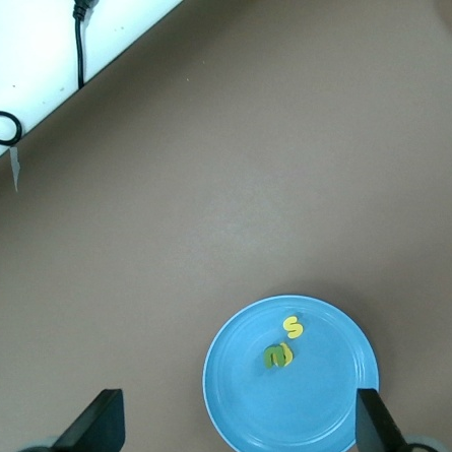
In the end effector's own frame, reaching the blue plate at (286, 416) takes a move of 34 mm right, 158 mm down and 276 mm forward.
